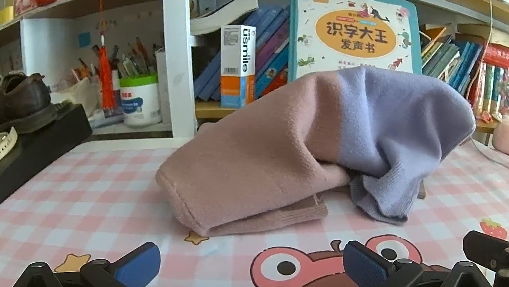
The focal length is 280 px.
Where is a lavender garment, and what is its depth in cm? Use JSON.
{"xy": [372, 130], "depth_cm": 27.9}
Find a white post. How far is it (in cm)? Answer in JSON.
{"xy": [177, 24], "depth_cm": 39.1}
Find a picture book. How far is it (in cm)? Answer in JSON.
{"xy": [338, 28], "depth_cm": 42.4}
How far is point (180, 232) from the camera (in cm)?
23.8
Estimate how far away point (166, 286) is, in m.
0.182
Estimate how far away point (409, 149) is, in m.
0.280
